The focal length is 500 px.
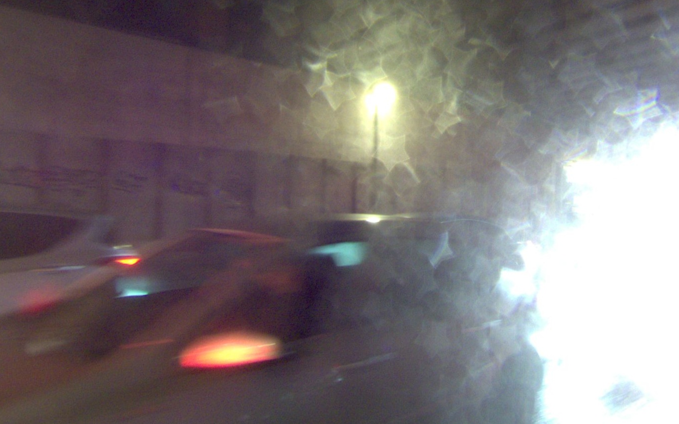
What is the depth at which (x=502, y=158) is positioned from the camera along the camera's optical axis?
18.1 m

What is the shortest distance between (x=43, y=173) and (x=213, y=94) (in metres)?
3.74

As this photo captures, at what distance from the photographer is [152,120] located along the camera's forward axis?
428 inches

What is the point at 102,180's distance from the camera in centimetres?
1033

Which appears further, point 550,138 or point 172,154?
point 550,138

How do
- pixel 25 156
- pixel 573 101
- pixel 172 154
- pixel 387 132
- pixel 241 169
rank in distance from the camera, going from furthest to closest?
pixel 573 101, pixel 387 132, pixel 241 169, pixel 172 154, pixel 25 156

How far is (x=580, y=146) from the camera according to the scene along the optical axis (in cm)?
2150

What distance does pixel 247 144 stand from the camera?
39.8 feet

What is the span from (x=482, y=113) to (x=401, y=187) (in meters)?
4.68

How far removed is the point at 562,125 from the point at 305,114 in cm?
1462

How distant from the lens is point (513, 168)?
18.6 m

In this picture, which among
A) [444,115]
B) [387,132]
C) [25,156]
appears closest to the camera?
[25,156]

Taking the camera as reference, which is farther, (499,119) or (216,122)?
(499,119)

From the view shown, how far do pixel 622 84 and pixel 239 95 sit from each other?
11.5 metres

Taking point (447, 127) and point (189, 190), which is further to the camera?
point (447, 127)

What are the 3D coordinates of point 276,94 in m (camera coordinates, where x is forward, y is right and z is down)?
(12.53, -1.56, -2.84)

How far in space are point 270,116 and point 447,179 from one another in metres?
6.69

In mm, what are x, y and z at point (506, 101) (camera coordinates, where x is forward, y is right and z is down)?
(17787, 6168, -3937)

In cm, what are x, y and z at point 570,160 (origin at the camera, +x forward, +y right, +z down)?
(2127, 1033, -220)

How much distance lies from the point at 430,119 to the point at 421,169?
163cm

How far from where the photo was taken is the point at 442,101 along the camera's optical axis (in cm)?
1609

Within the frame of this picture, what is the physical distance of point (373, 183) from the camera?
14.4m

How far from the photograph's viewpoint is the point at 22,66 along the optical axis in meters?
9.52
